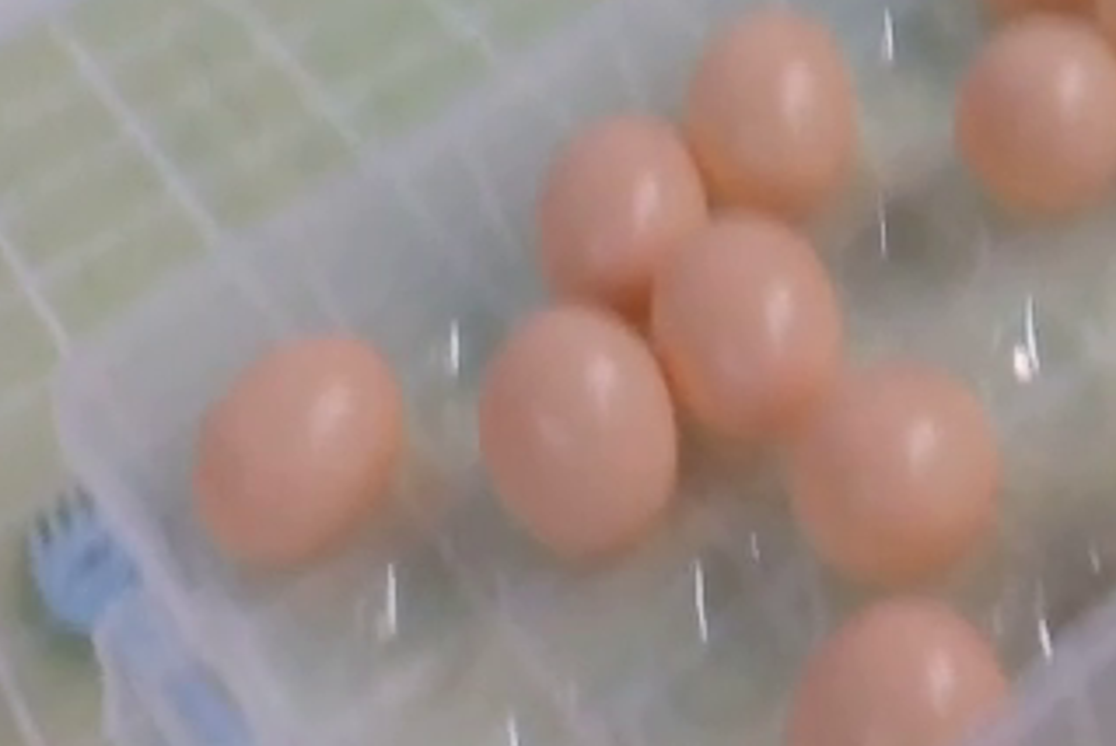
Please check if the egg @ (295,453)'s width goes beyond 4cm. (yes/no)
Yes.
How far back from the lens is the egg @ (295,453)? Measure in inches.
~18.6in.
